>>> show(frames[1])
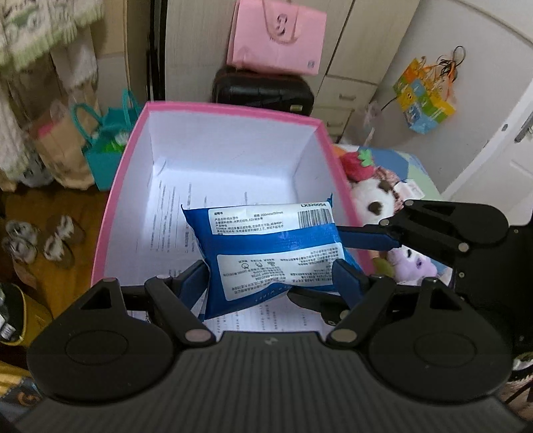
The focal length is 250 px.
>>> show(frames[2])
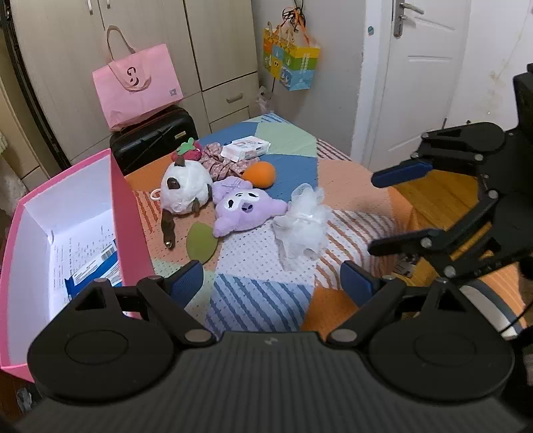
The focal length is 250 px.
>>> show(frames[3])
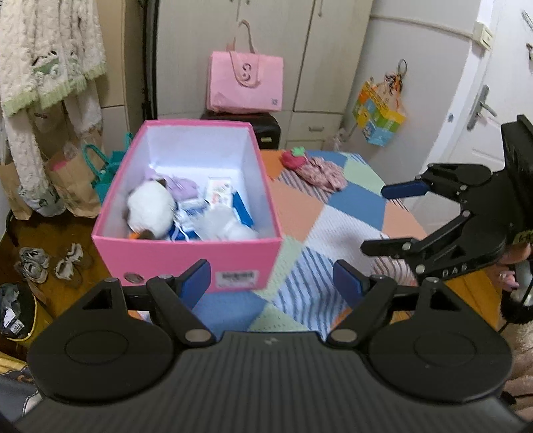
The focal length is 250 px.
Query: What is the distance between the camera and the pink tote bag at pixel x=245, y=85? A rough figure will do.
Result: 947 millimeters
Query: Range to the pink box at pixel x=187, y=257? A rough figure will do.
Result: 240 millimeters
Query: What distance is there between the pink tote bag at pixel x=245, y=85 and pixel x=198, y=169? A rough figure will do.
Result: 629 millimeters
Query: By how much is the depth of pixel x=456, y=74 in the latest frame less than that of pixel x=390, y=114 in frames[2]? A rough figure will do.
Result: 311 millimeters
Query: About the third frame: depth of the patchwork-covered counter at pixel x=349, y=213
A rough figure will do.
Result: 470 millimeters
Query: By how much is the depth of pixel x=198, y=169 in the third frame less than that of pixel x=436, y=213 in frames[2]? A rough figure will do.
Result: 647 millimeters
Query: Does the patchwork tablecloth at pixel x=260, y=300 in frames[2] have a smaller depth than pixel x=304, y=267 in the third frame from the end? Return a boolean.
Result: false
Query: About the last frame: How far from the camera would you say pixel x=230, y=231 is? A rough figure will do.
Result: 323 millimeters
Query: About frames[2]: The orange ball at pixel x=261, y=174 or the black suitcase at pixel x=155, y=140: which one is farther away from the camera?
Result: the black suitcase
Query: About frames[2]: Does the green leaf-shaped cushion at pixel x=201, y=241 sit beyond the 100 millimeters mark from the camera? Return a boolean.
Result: true
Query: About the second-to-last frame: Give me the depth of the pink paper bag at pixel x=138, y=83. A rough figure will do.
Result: 748 millimeters
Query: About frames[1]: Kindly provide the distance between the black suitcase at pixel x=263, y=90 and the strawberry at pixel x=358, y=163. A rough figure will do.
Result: 536 millimeters
